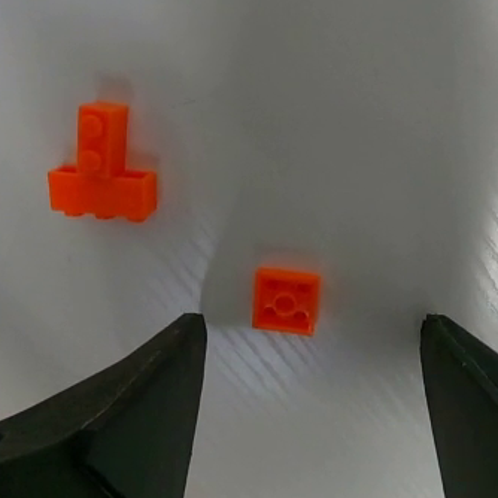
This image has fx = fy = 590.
> open gripper how much for the small orange lego @ (287, 294)? Report lengths in m. Number only.
0.016
> Work out how far the small orange lego @ (287, 294) is from the camera's viewpoint. Report lengths in m. Number only.
0.147
